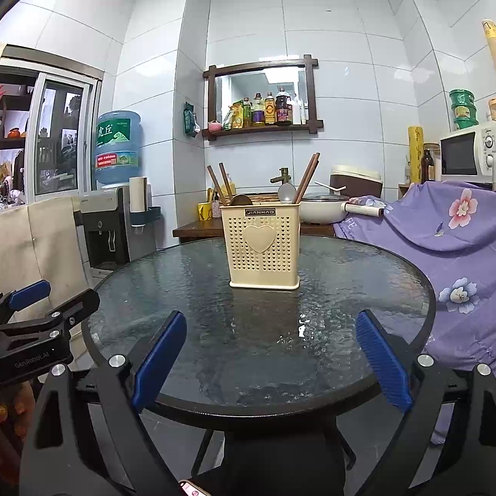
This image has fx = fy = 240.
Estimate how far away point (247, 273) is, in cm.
44.1
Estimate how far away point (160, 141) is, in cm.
109.3
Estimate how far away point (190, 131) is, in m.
1.18
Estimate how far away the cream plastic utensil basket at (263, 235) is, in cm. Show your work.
Real span ~ 15.6 cm
Edge pixels: (259, 287), (260, 204)
Span in pixels = sqrt((260 - 259)**2 + (287 - 204)**2) = 83 px
Depth = focal length * real span / span in pixels = 240 * 15.6 / 83 = 45.1 cm
